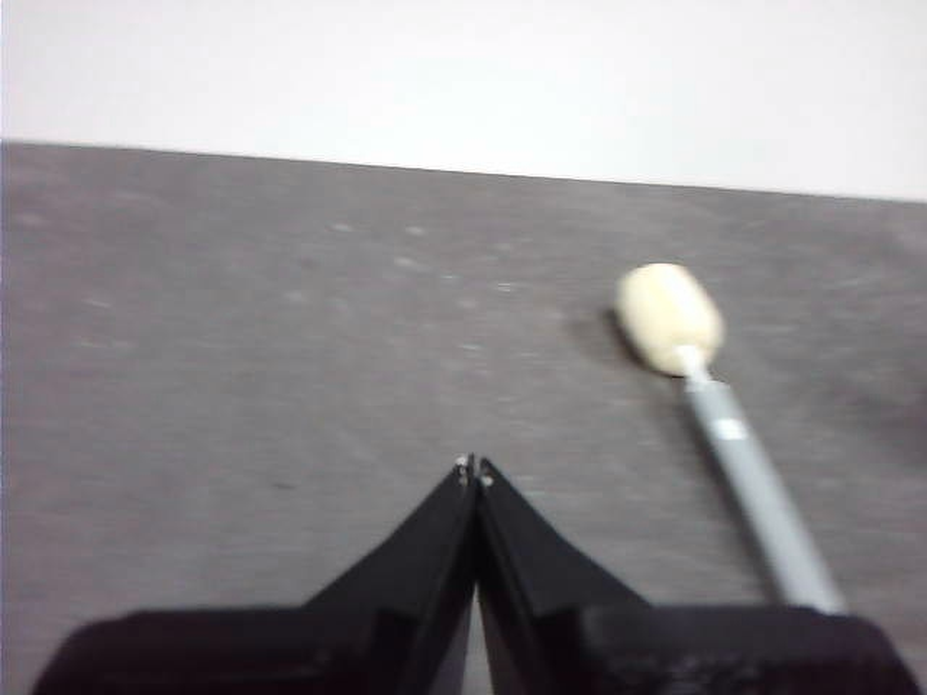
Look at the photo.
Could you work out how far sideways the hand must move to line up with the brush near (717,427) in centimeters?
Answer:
Maybe 13.3 cm to the right.
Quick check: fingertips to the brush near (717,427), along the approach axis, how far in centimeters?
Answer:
The brush near (717,427): 20.8 cm.
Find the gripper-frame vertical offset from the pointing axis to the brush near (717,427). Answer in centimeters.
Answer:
It's 9.5 cm down.
